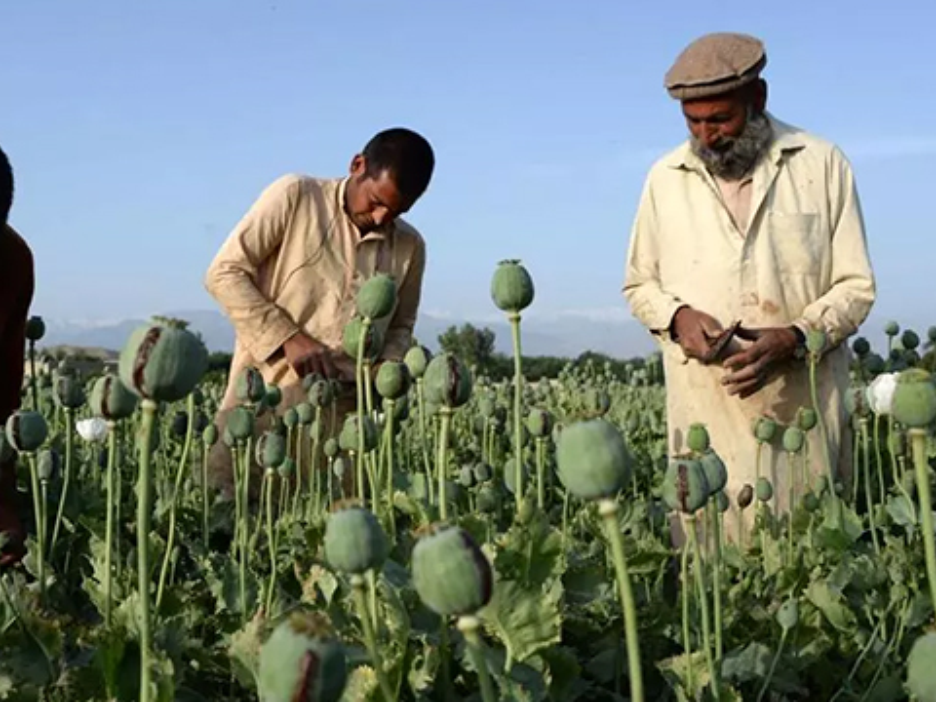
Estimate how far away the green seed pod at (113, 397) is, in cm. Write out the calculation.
Edges: (87, 398), (138, 398)
Real size ≈ 7.6 cm
Size in the image = 138 - 87 = 51 px
Focal length ≈ 1290 px
Depth = focal length × real size / size in the image = 1290 × 7.6 / 51 = 192.2 cm
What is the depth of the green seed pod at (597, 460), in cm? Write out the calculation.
Edges: (593, 418), (593, 501)
Real size ≈ 8.7 cm
Size in the image = 501 - 418 = 83 px
Depth = focal length × real size / size in the image = 1290 × 8.7 / 83 = 135.2 cm
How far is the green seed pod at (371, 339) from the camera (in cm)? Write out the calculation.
Edges: (355, 315), (355, 360)
Real size ≈ 8.9 cm
Size in the image = 360 - 315 = 45 px
Depth = focal length × real size / size in the image = 1290 × 8.9 / 45 = 255.1 cm
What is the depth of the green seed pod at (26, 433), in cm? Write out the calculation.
Edges: (26, 409), (26, 452)
Real size ≈ 8.6 cm
Size in the image = 452 - 409 = 43 px
Depth = focal length × real size / size in the image = 1290 × 8.6 / 43 = 258.0 cm
